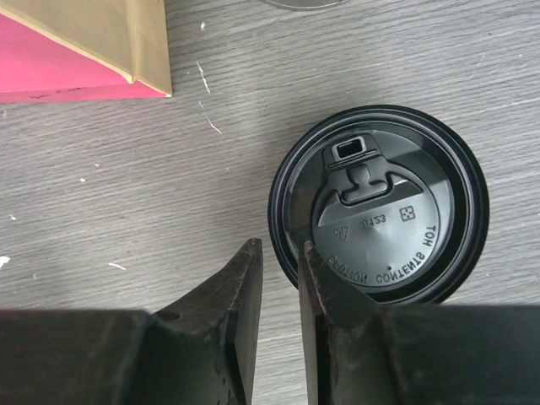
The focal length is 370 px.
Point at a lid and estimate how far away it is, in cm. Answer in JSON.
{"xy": [379, 189], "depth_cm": 15.8}
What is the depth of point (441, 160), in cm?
15.6
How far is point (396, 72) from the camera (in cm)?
19.0
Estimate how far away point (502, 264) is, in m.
0.209
